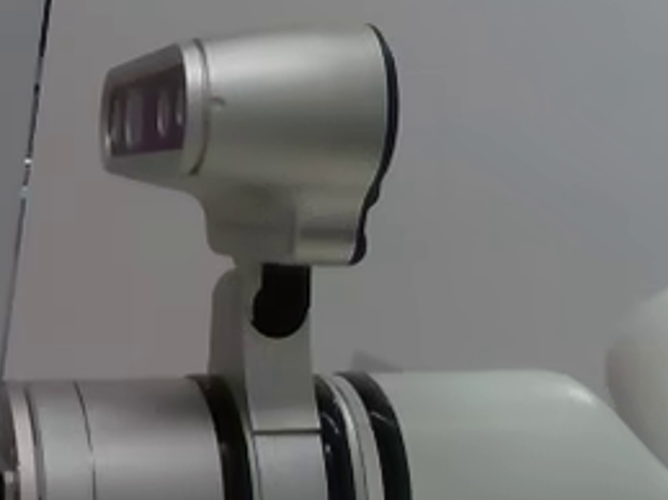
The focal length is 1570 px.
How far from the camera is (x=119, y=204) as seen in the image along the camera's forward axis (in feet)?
2.660

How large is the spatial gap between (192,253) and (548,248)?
176 millimetres

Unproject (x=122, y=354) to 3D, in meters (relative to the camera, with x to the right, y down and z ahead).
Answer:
(-0.108, 0.054, 0.804)

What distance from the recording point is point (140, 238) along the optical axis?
31.78 inches

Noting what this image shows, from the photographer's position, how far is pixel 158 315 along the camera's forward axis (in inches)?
31.56

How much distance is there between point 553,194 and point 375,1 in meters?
0.131

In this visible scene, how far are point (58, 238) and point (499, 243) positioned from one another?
22.7 cm

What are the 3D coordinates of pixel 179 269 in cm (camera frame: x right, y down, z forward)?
(-7.9, 1.0, 80.2)

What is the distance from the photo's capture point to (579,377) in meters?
0.762

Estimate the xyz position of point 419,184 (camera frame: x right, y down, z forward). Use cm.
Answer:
(4.1, -3.2, 78.3)

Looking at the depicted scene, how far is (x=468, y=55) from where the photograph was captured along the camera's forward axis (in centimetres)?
78.4

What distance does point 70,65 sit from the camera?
82.3 centimetres

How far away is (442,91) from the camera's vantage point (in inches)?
30.91

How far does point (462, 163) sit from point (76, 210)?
201 mm

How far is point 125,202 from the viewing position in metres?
0.810

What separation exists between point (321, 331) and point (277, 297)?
41.5 centimetres

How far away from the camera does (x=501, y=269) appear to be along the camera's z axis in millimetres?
772
